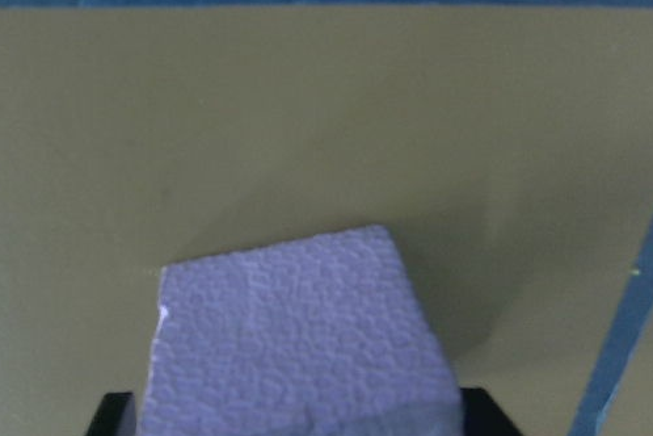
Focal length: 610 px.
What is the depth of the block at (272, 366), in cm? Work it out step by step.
Physical size ≈ 6.3 cm
Edges: (150, 366), (449, 366)
Size in the image = 449 - 150 = 299 px
Distance = focal length · physical size / size in the image = 610 · 6.3 / 299 = 12.9 cm
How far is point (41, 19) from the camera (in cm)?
12.7
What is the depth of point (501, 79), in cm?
13.7
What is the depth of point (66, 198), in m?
0.147
